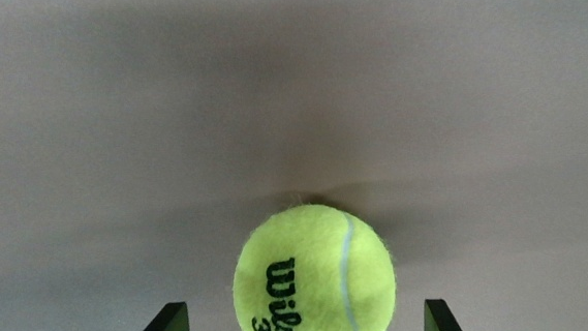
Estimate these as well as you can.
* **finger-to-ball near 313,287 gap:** 3 cm
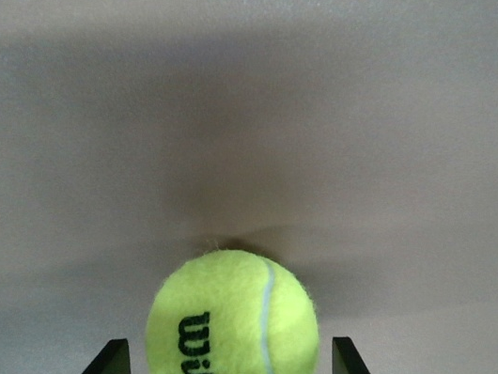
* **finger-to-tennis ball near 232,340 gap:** 6 cm
